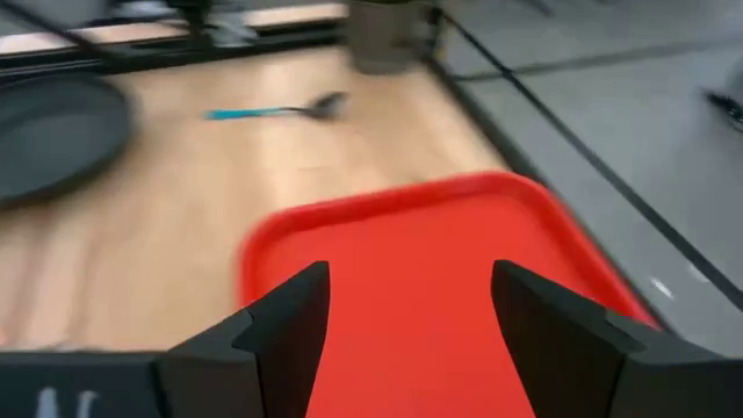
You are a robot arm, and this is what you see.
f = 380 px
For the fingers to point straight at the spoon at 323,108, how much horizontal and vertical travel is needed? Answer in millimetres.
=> 79mm to the left; 5mm up
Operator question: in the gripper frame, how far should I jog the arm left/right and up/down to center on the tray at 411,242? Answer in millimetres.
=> 30mm to the right; 114mm down
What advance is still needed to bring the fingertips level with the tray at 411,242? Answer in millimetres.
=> 260mm
